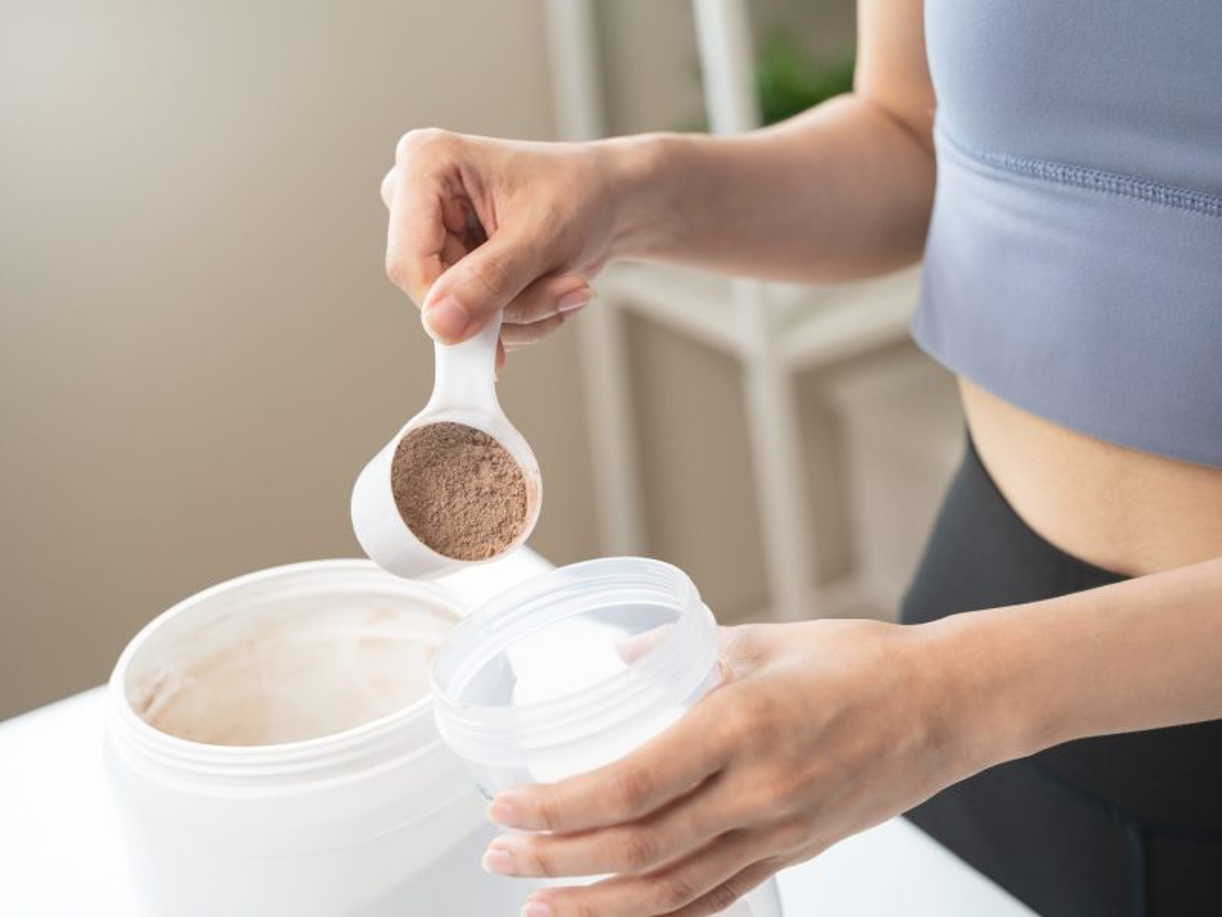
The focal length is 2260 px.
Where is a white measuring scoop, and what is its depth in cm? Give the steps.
Position in the image: (443, 405)
Opposite edges: (388, 570), (498, 314)
Span in pixels = √((498 − 388)² + (570 − 314)²) = 279 px
True span ≈ 9.7 cm
Distance from the camera = focal length × true span ÷ span in pixels = 2260 × 9.7 ÷ 279 = 78.6 cm
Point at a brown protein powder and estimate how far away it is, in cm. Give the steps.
Position in the image: (459, 491)
Opposite edges: (405, 436), (510, 543)
Span in pixels = √((510 − 405)² + (543 − 436)²) = 150 px
True span ≈ 5.2 cm
Distance from the camera = focal length × true span ÷ span in pixels = 2260 × 5.2 ÷ 150 = 78.3 cm
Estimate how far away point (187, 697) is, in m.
0.791
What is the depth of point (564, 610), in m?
0.729
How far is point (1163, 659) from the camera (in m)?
0.704
